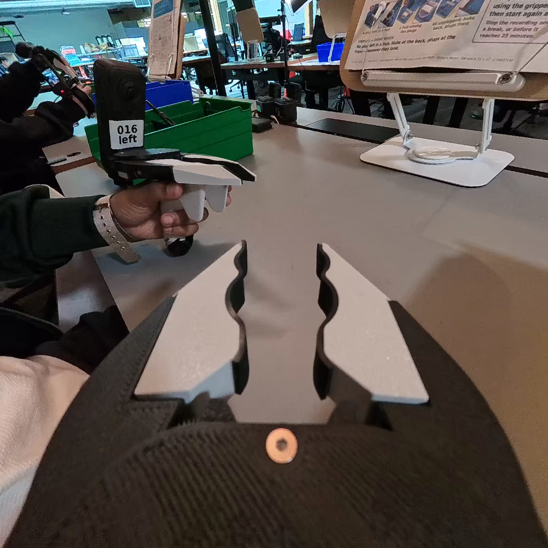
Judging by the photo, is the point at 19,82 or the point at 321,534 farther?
the point at 19,82

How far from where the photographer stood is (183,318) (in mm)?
86

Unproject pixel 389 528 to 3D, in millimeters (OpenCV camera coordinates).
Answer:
(18, 40, 41)

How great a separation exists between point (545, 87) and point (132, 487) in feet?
1.533

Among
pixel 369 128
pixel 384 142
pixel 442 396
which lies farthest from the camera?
pixel 369 128

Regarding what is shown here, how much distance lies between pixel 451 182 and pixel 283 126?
51.7cm

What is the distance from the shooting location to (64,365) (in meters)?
0.315

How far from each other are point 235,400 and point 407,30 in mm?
507

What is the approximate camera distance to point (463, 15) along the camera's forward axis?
0.964 ft

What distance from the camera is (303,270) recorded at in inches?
11.74

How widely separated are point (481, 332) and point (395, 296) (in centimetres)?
7.3

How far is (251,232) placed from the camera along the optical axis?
36.9 centimetres

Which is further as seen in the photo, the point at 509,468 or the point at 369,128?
the point at 369,128

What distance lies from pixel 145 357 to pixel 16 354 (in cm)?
40.1

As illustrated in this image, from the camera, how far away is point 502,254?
0.274 metres

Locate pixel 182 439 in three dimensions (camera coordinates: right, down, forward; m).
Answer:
(-0.018, 0.032, 0.052)

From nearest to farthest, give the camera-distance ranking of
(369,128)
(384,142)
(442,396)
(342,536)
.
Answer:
(342,536) → (442,396) → (384,142) → (369,128)

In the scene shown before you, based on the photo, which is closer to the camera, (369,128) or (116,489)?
(116,489)

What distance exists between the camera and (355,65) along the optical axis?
40.6cm

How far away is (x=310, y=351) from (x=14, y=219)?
37.5 cm

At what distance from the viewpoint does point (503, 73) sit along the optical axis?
27.9 cm

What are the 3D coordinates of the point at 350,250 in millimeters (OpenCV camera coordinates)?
(96, -30, 314)

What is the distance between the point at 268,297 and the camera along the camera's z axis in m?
0.276
